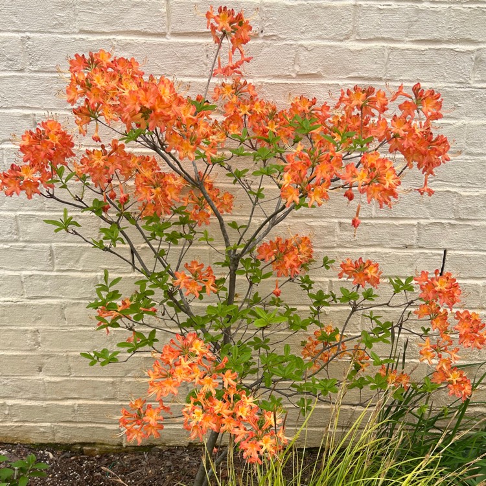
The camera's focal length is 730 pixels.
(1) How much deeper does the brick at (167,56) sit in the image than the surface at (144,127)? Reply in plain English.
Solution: Seen from the camera, the brick at (167,56) lies further off than the surface at (144,127) by about 0.37 metres.
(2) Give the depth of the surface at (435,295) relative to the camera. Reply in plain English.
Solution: The camera is separated from the surface at (435,295) by 1.48 metres.
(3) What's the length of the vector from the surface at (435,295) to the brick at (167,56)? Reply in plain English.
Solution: Measured in 3D, the distance from the surface at (435,295) to the brick at (167,56) is 0.76 metres.
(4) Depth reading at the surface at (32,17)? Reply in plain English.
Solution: The z-distance from the camera to the surface at (32,17) is 1.56 metres.
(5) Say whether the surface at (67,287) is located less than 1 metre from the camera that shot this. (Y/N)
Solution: N.
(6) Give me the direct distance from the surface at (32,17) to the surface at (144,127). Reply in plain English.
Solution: Measured point to point, the surface at (32,17) and the surface at (144,127) are 0.53 metres apart.
